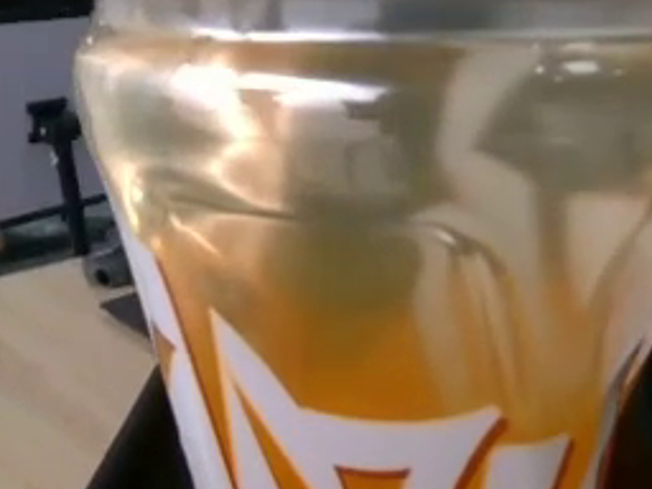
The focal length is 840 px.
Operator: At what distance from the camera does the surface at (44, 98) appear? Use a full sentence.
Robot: In camera coordinates, the surface at (44, 98) has a depth of 41.0 inches.
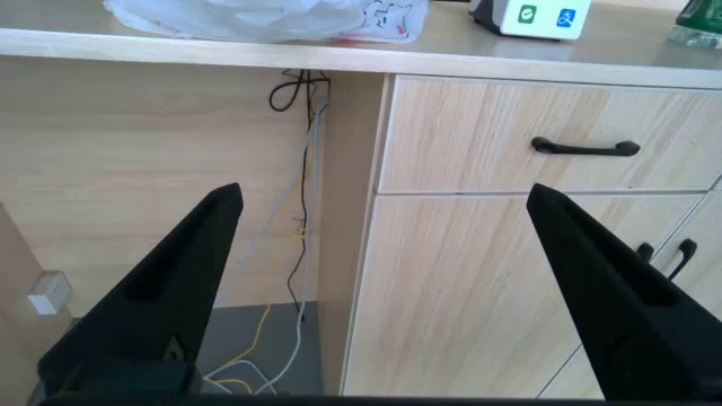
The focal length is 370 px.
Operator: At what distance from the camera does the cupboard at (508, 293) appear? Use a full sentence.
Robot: In camera coordinates, the cupboard at (508, 293) has a depth of 22.3 inches.
